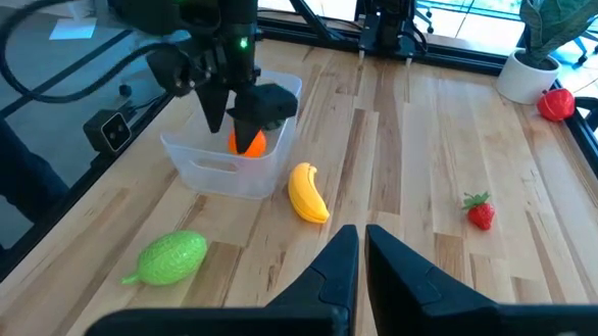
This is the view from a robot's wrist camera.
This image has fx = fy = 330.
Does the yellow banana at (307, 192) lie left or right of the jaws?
left
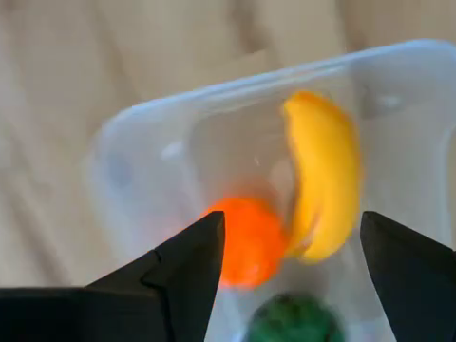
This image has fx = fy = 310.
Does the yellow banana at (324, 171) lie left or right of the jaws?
right
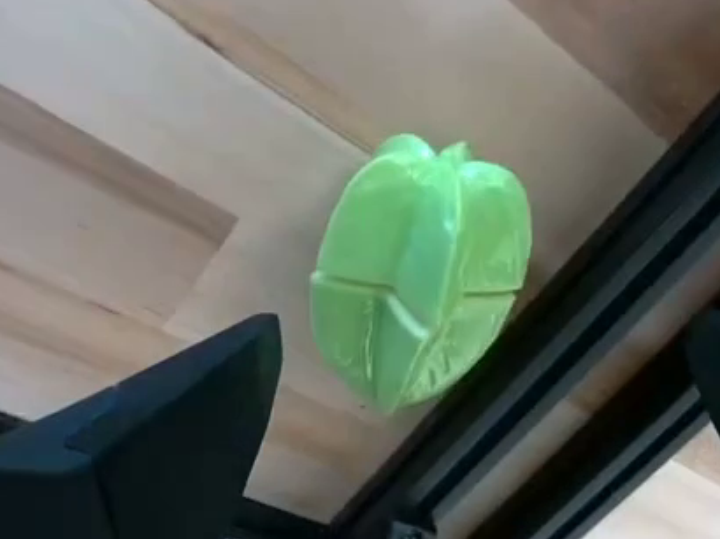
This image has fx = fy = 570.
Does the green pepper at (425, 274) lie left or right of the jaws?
left
